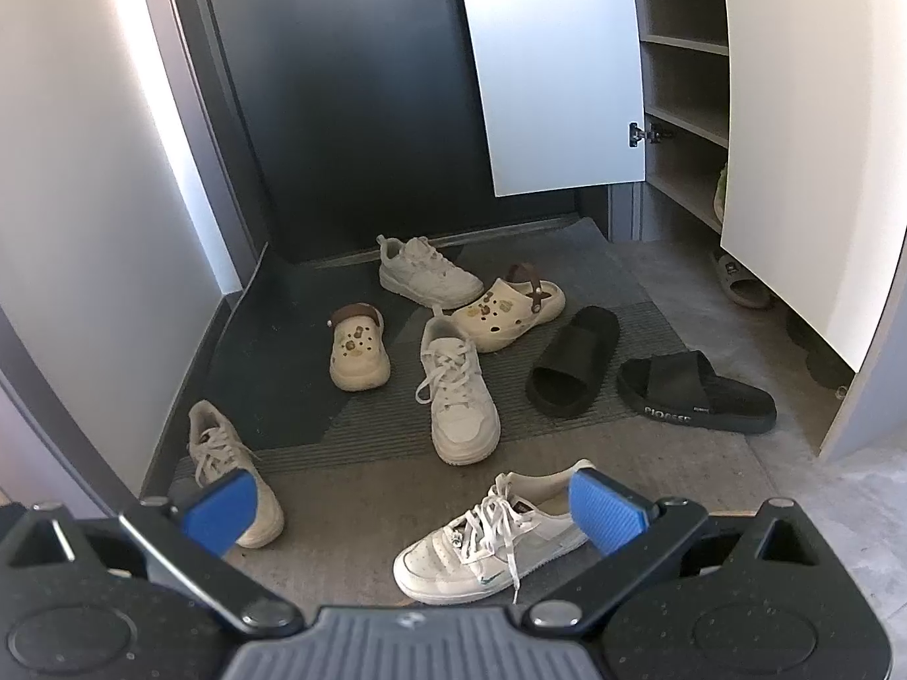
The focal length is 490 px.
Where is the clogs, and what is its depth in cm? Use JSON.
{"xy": [360, 350], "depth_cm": 90.1}
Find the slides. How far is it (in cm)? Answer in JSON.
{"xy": [574, 360], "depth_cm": 78.4}
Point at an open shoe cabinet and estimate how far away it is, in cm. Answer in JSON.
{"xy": [683, 80], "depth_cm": 88.7}
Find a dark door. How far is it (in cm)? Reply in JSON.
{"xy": [353, 93], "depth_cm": 110.4}
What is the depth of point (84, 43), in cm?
61.9
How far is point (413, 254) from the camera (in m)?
1.08
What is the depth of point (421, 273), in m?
1.07
